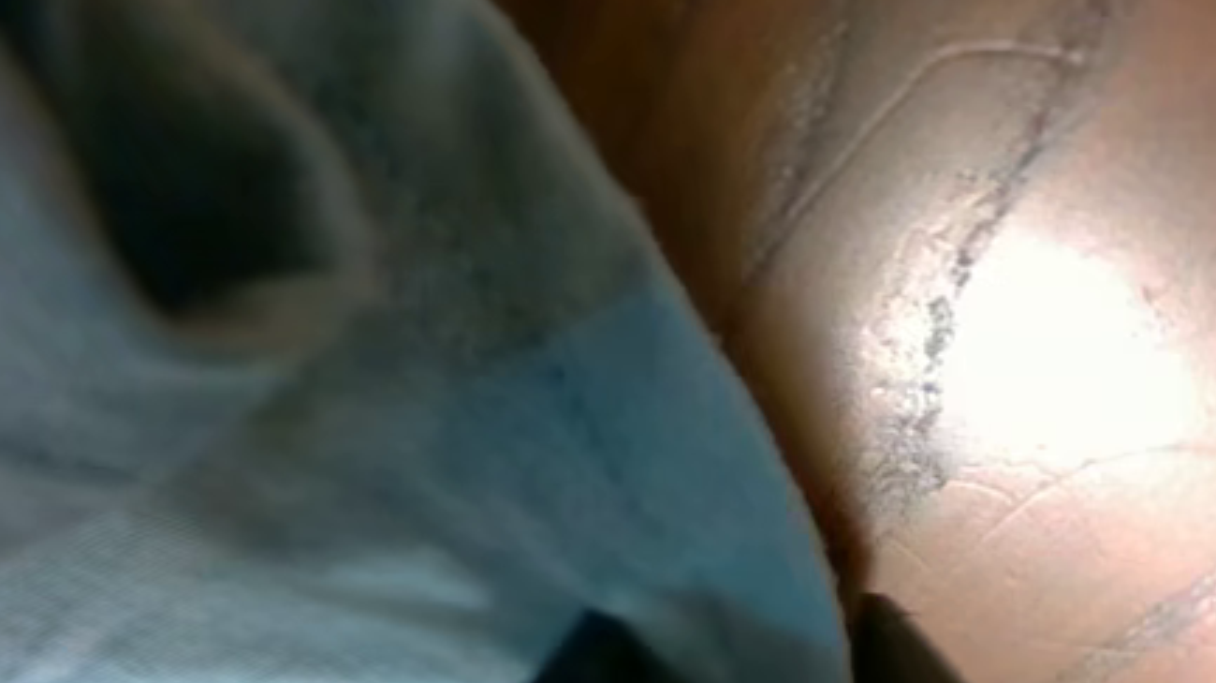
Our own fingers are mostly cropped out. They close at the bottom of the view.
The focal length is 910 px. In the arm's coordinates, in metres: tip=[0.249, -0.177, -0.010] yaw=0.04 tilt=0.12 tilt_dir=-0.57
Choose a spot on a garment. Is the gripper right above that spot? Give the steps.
Garment: pixel (301, 423)
Where the gripper would land: (731, 673)
Offset right in the picture ≈ -0.039 m
Offset up in the picture ≈ 0.029 m
Picture right, in the arm's axes = (cos(yaw), sin(yaw)) = (cos(0.04), sin(0.04)) = (0.999, 0.040)
Picture up, in the arm's axes = (-sin(yaw), cos(yaw)) = (-0.040, 0.999)
Move = offset right × picture right + offset up × picture up = -0.039 × (0.999, 0.040) + 0.029 × (-0.040, 0.999) = (-0.040, 0.027) m
Target = tip + move = (0.249, -0.177) + (-0.040, 0.027) = (0.209, -0.150) m
Distance to move = √((-0.040)² + 0.027²) = 0.048 m
Lined up (within 0.02 m)? 0.048 ≥ 0.02, so no
